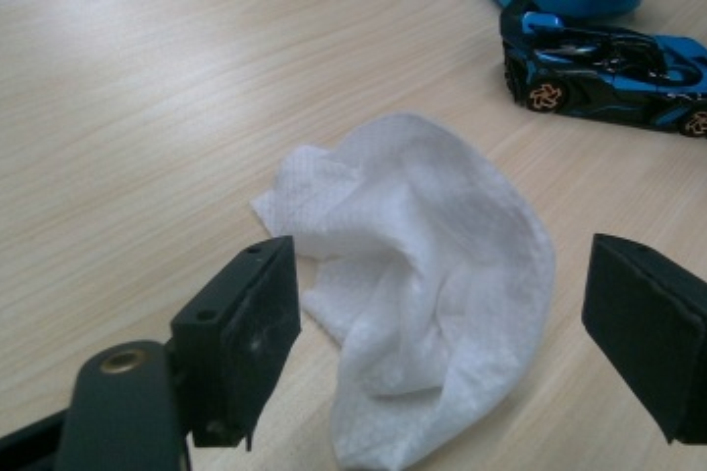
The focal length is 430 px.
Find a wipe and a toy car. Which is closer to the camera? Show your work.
Wipe: at (411, 395), depth ≈ 14.5 cm
Toy car: at (598, 73), depth ≈ 23.0 cm
Compare the depths: 14.5 < 23.0
Closer to the camera: wipe
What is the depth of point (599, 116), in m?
0.243
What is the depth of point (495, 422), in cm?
14.3
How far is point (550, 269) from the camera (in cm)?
11.9
